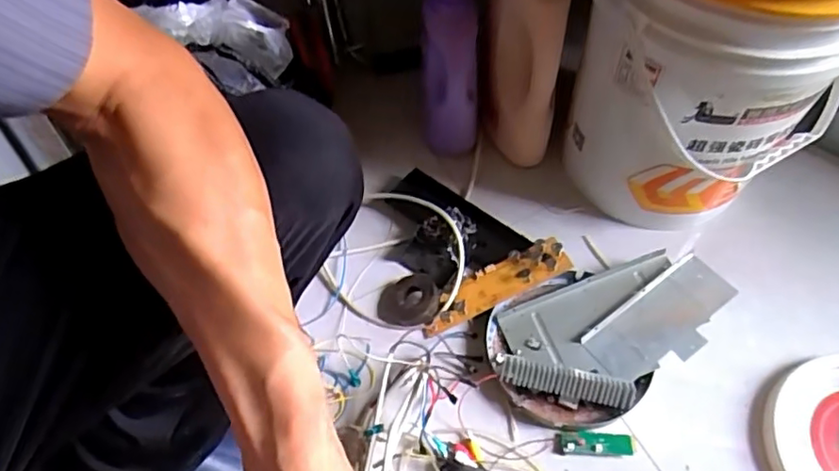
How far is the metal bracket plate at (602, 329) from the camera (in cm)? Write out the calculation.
Opposite edges: (499, 378), (734, 287)
Actual span ≈ 31.6 cm
Span in pixels = √((734 - 499)² + (378 - 287)²) = 252 px
Focal length ≈ 600 px
Distance from the camera = focal length × actual span / span in pixels = 600 × 31.6 / 252 = 75.2 cm
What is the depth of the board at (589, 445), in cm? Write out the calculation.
Opposite edges: (554, 442), (633, 445)
Actual span ≈ 9.2 cm
Span in pixels = √((633 - 554)² + (445 - 442)²) = 79 px
Distance from the camera = focal length × actual span / span in pixels = 600 × 9.2 / 79 = 69.9 cm
